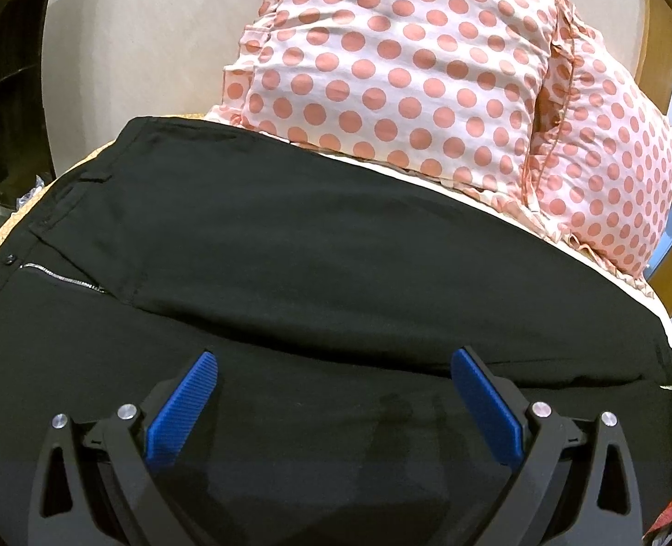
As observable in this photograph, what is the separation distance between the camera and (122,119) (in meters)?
0.438

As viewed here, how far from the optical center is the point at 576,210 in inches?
12.67

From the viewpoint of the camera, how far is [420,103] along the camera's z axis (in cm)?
28.8

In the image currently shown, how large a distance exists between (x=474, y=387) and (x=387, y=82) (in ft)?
1.082

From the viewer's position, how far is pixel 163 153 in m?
0.242

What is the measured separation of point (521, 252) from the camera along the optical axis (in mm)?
215

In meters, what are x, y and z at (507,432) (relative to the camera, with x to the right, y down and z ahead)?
(0.049, 0.046, 0.060)

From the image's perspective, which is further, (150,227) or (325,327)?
(150,227)

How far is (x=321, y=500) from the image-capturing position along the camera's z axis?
0.280 ft

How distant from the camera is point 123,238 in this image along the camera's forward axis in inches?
5.96

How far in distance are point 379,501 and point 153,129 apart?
401mm

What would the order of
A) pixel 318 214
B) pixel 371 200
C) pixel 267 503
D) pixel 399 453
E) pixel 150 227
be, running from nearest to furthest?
pixel 267 503
pixel 399 453
pixel 150 227
pixel 318 214
pixel 371 200

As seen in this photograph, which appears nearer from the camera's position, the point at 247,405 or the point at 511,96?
the point at 247,405

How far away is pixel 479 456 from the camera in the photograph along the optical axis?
0.108m

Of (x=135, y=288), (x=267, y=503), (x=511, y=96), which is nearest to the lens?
(x=267, y=503)

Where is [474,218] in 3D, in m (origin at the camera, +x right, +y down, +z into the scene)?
(0.138, -0.055, 0.257)

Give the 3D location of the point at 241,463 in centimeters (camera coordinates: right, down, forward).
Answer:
(-3.8, 7.6, 9.0)

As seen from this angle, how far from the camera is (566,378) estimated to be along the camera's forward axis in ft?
0.457

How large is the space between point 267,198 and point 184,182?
7.9cm

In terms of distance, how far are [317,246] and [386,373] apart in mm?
85

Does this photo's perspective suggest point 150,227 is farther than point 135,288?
Yes

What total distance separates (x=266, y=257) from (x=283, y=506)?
12.6cm

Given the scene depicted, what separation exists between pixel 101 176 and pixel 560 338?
0.429 meters
